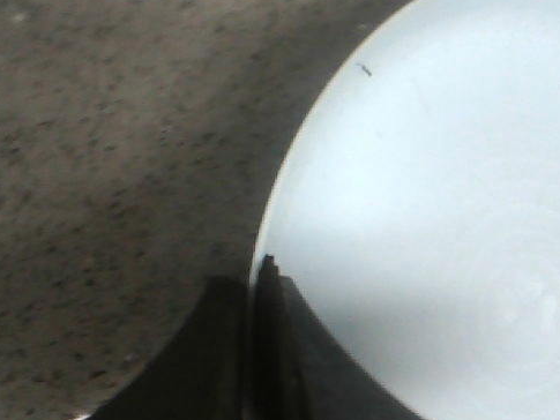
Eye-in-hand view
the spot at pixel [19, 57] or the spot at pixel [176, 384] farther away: The spot at pixel [19, 57]
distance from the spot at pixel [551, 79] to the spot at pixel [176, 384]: 16 cm
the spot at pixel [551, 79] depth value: 18 cm
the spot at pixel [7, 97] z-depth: 17 cm
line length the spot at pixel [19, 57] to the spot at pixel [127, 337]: 9 cm
